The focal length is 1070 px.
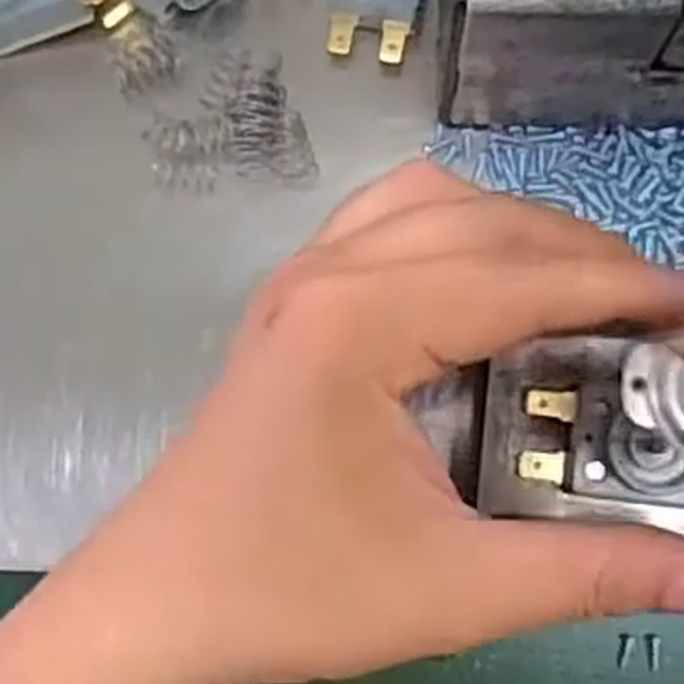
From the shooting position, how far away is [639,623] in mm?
299

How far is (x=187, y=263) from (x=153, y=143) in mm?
36

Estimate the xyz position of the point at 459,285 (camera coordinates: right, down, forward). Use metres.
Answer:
(0.023, -0.011, 0.211)

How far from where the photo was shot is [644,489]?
24.7 cm

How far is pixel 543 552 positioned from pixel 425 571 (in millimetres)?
24

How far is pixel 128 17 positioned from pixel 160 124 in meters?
0.035

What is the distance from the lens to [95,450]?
11.39 inches

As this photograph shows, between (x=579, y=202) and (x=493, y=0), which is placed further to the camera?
(x=579, y=202)

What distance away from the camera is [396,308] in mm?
210

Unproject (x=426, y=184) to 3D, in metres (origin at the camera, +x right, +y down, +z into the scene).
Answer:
(0.020, -0.037, 0.250)

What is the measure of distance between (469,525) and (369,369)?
3.9 centimetres

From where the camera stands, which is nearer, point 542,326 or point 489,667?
point 542,326

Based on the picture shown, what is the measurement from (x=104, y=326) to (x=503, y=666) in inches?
5.77

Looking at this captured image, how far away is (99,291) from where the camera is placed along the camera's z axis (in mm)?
297

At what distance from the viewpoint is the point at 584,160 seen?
294 millimetres

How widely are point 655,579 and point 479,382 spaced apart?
0.225 feet

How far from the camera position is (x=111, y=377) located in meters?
0.292

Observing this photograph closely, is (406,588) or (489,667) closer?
(406,588)

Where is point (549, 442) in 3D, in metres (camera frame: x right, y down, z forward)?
(0.050, 0.024, 0.259)

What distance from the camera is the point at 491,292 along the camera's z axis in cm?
21.3

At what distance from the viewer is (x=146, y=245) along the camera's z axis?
11.70 inches
